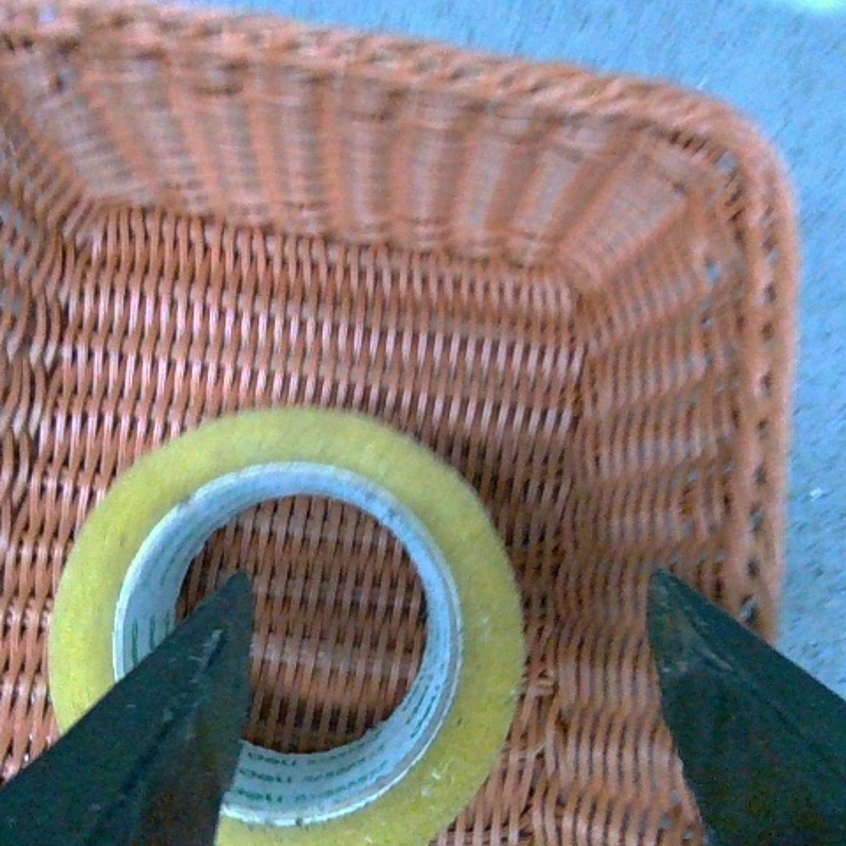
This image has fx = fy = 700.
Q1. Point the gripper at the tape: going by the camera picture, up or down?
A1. Shift down, then it points at the tape.

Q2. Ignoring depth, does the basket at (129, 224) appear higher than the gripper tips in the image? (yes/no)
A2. Yes.

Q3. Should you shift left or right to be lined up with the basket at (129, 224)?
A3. For the basket, it's left.

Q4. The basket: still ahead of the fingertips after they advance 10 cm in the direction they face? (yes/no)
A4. Yes

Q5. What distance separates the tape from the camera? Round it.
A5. Roughly 16 cm.

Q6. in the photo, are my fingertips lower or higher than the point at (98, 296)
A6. The fingertips are lower in the photo.

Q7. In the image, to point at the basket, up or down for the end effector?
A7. Needs to go up.

